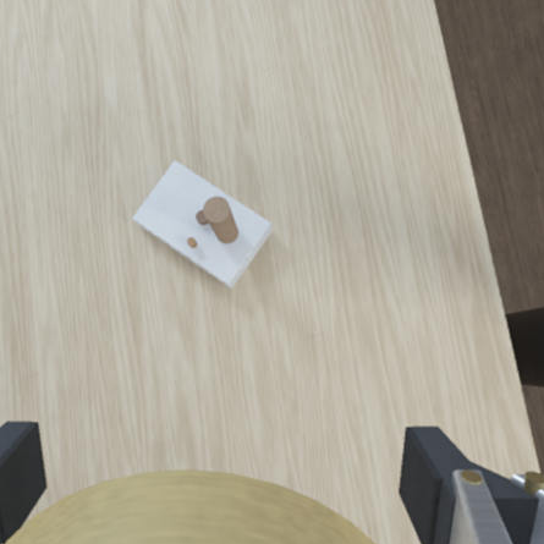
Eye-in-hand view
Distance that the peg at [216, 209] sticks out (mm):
66
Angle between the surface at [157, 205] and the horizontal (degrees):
0
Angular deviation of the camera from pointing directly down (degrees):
11
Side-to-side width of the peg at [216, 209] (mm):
21
